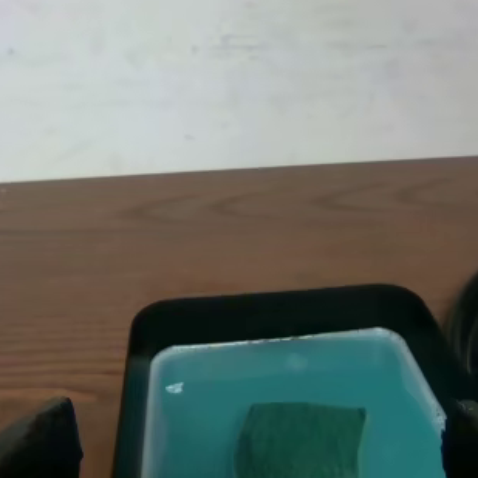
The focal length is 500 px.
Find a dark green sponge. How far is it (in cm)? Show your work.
Location: (297, 449)
Opposite edges: (234, 464), (358, 464)
Size in pixels = 358 - 234 = 124 px
Physical size ≈ 5.9 cm
Depth = focal length · physical size / size in pixels = 500 · 5.9 / 124 = 23.8 cm
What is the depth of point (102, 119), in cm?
55.4
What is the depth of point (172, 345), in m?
0.33
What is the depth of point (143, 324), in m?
0.32
